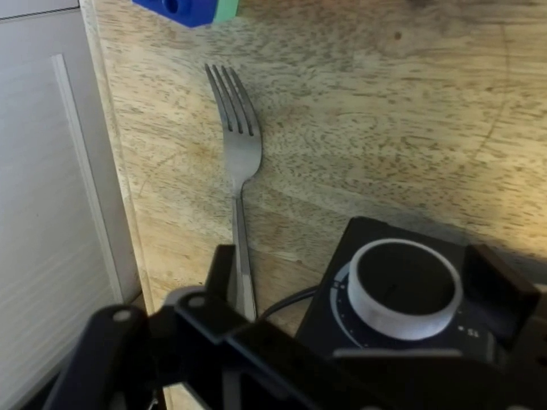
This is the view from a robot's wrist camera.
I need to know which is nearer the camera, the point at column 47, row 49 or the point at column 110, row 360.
point at column 110, row 360
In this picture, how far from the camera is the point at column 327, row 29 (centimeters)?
20.0
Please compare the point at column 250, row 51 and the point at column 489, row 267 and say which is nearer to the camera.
point at column 489, row 267
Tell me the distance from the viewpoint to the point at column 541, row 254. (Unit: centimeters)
21.1
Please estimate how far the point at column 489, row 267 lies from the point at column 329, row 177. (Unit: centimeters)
11.7
